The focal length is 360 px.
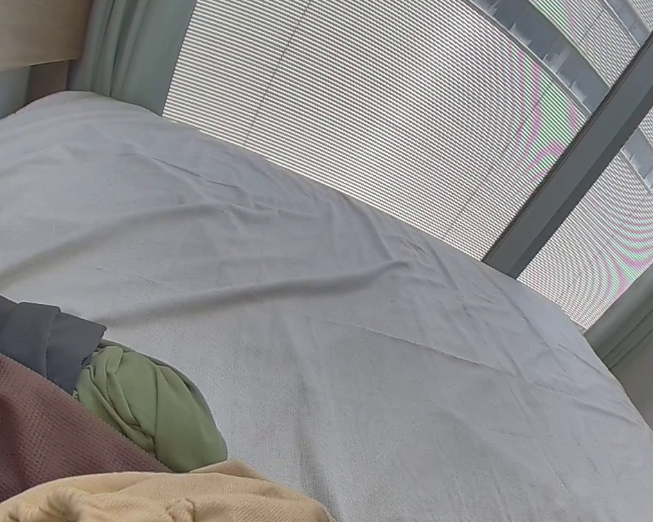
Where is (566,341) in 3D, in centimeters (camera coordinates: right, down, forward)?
(81.1, 23.6, 103.8)

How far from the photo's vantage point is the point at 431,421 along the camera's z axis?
398mm

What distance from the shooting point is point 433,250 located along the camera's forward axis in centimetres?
104.8

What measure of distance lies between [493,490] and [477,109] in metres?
1.190

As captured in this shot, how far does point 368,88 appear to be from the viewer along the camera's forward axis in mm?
1098

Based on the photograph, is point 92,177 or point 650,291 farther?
point 650,291

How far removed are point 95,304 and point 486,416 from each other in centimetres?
51.9

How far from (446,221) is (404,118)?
424 mm

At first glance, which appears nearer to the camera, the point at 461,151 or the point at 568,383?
the point at 568,383

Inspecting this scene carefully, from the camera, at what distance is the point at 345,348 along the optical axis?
0.446 metres

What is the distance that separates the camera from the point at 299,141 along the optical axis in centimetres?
114.6

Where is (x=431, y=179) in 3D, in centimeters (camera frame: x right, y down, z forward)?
(36.3, -29.9, 127.1)

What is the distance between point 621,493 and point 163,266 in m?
0.854

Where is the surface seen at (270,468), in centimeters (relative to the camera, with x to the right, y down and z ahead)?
(-5.0, 16.8, 26.4)

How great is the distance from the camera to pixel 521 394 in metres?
0.565

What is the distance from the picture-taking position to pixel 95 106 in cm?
79.3

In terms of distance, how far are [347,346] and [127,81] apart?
918 millimetres

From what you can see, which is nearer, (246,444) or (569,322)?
(246,444)

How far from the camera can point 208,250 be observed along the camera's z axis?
0.493 m

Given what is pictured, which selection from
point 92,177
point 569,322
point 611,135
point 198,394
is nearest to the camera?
point 198,394

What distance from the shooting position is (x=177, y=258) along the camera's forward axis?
44.9cm

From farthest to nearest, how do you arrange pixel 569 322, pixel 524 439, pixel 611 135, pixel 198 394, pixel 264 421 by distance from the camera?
pixel 569 322
pixel 611 135
pixel 524 439
pixel 264 421
pixel 198 394

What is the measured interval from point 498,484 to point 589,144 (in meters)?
1.366
